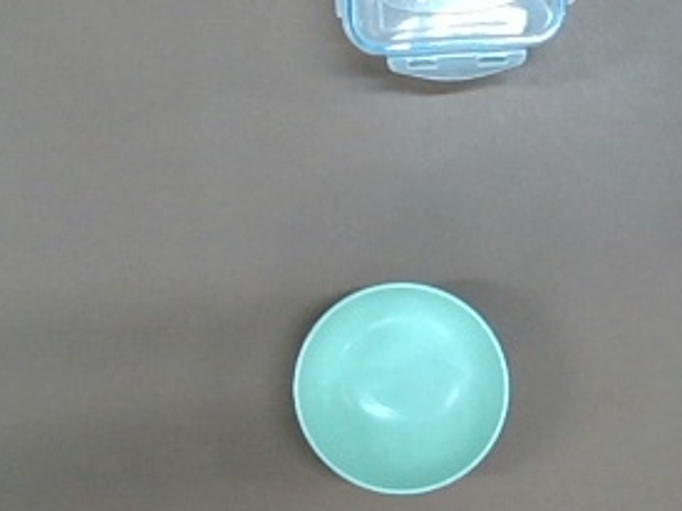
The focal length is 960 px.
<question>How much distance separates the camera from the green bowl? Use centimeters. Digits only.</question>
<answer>64.6</answer>
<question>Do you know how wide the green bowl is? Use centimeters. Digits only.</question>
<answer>13.9</answer>
